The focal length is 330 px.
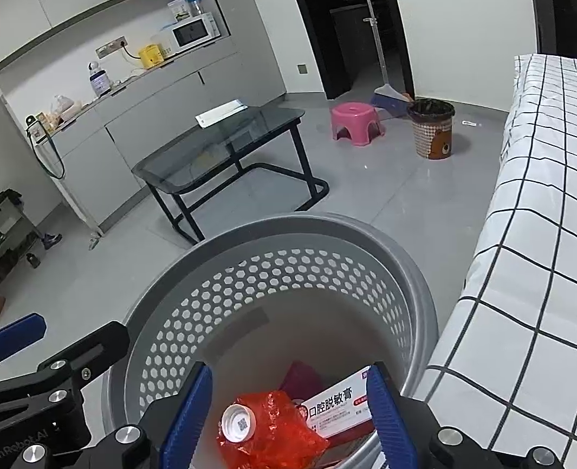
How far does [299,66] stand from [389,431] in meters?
3.101

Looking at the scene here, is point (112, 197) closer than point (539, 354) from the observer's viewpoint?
No

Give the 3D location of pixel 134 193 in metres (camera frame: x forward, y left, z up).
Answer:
(2.244, 1.115, 0.335)

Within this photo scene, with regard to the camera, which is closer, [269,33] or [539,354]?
[539,354]

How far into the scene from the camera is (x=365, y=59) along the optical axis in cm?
297.0

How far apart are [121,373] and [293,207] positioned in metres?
1.414

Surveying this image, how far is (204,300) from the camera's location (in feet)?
1.112

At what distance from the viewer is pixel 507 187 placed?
0.230 meters

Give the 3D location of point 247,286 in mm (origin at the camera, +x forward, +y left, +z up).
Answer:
(356, 44, -55)

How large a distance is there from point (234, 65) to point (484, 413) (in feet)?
9.505

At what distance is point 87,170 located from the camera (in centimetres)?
193.3

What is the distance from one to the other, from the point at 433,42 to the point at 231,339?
91.43 inches

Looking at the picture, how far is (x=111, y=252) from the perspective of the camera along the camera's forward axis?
6.265 ft

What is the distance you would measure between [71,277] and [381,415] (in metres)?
2.334

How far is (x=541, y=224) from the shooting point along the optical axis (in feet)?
0.608

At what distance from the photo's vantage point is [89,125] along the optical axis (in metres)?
1.846

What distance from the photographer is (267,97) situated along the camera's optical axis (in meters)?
2.898

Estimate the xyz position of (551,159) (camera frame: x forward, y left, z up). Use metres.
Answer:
(0.237, -0.245, 0.084)

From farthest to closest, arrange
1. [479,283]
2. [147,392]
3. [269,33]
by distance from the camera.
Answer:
[269,33], [147,392], [479,283]

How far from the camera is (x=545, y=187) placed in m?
0.211

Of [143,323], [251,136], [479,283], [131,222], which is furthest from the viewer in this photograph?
[131,222]

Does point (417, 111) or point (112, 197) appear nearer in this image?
point (417, 111)

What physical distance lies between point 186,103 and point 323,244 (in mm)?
2408
